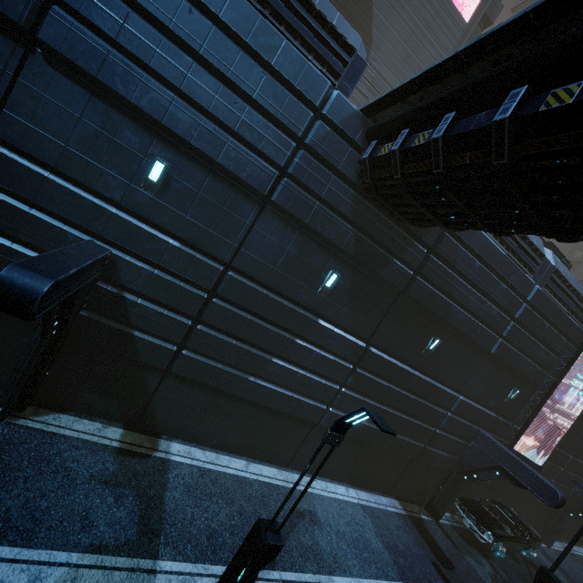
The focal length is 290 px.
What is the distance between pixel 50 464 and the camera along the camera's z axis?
6.98 m

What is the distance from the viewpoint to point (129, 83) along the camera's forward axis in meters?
6.77

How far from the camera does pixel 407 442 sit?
1308 centimetres

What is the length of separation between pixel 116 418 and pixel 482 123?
1176cm

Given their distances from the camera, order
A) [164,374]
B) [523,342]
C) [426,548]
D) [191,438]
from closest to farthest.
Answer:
[164,374] < [191,438] < [426,548] < [523,342]

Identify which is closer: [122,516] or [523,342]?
[122,516]

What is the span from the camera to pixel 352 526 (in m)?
10.7

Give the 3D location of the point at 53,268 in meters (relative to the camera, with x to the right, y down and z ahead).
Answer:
(-3.95, -0.39, 4.84)

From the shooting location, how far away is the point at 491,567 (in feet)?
43.6

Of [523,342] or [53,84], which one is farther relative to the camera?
[523,342]

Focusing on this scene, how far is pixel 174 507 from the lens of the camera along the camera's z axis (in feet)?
25.2

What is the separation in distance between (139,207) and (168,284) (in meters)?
2.17

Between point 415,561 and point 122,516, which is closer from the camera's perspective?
point 122,516

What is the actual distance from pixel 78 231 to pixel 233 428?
7812 mm

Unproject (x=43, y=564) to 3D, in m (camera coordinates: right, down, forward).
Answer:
(-4.56, 5.02, 5.36)

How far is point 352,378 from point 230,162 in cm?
851

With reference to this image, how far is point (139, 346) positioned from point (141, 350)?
0.12 meters

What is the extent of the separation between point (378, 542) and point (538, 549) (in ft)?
50.7

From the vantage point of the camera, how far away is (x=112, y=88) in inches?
264

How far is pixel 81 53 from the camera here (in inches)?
251

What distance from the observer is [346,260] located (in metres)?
9.93

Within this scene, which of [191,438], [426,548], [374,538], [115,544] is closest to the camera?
[115,544]

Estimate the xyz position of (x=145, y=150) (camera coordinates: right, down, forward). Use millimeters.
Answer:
(-3705, -3566, 7387)
